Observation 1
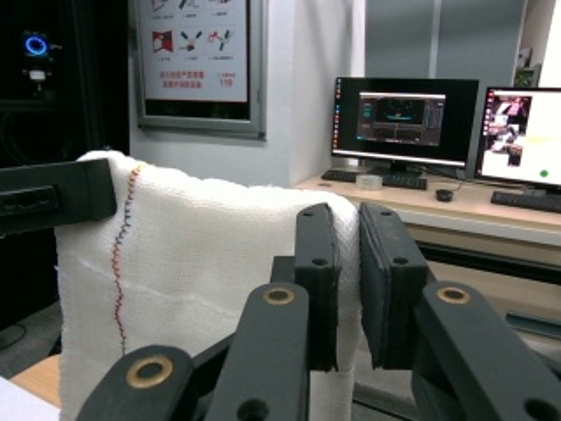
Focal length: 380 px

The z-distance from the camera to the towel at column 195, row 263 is 0.14 m.
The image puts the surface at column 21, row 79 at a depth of 1.42 m.
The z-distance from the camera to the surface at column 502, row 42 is 1.51 m.
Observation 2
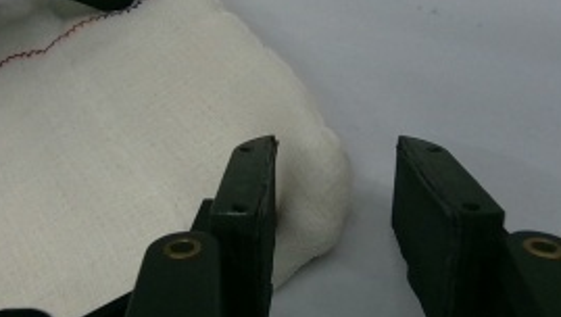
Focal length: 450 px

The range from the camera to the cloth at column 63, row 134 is 0.12 m.
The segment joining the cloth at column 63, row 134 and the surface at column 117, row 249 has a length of 0.04 m.
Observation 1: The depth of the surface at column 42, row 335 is 1.84 m.
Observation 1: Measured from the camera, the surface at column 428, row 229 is 1.25 m away.
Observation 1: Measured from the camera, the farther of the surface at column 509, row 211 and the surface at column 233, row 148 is the surface at column 233, row 148.
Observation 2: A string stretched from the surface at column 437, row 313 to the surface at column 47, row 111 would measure 0.11 m.
